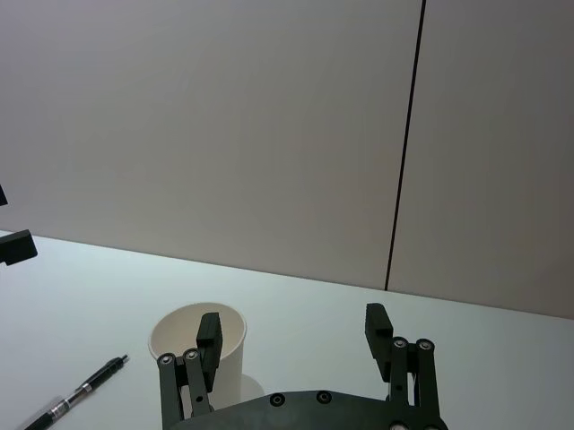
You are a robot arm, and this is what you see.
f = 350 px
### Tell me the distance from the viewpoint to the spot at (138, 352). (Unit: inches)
18.0

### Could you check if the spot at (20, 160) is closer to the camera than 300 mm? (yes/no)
no

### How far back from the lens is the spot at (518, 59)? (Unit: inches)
15.6

